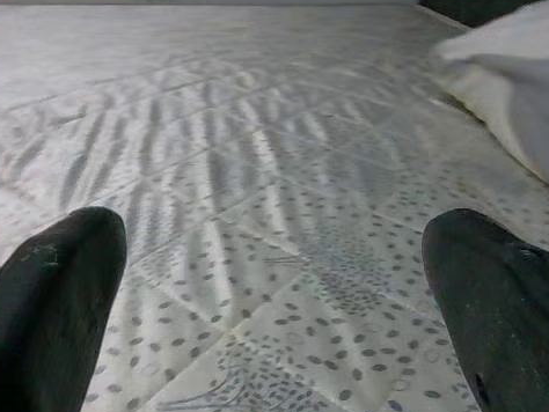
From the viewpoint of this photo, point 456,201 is 455 mm away.
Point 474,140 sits 583 mm from the camera.
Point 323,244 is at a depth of 384 mm.
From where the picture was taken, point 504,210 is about 454 mm away.
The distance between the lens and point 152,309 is 314 mm.
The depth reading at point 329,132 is 574 mm.
